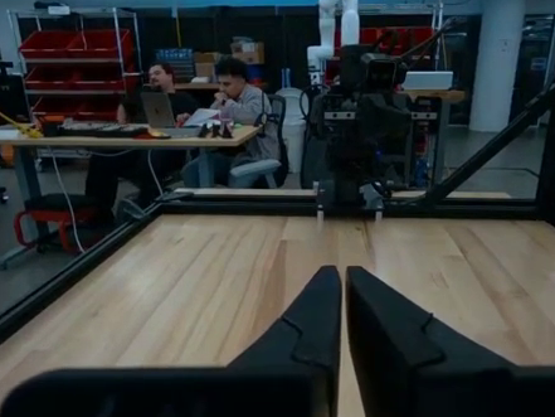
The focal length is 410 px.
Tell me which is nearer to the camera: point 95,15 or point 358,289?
point 358,289

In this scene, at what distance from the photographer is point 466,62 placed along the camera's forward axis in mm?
4761

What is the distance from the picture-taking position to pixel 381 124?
0.539 meters

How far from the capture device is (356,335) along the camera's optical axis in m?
0.092

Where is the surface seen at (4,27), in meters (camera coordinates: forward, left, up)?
(4.514, 2.848, 1.896)

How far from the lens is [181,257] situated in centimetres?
61.6

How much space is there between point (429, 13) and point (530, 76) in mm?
1548

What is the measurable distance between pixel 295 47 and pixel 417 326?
4718 millimetres

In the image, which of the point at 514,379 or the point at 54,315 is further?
the point at 54,315

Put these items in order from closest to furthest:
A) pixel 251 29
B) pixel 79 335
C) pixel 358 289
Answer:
1. pixel 358 289
2. pixel 79 335
3. pixel 251 29

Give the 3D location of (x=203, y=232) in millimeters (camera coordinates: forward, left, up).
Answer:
(709, 125, -42)

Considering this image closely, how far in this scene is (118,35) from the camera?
4.371 m

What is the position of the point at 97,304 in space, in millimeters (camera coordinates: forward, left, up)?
(499, 214, -115)

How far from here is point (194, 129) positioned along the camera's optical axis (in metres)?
2.398

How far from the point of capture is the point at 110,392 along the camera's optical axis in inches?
1.41

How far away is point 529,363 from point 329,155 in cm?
46.5

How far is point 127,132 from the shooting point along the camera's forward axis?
94.27 inches

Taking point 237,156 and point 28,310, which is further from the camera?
point 237,156

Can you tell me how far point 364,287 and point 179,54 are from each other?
4.793 meters

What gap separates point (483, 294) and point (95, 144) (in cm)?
222.7

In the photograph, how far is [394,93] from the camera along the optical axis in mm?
587

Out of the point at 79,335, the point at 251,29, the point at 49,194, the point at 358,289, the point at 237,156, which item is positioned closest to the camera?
the point at 358,289

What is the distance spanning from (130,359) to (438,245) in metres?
0.460
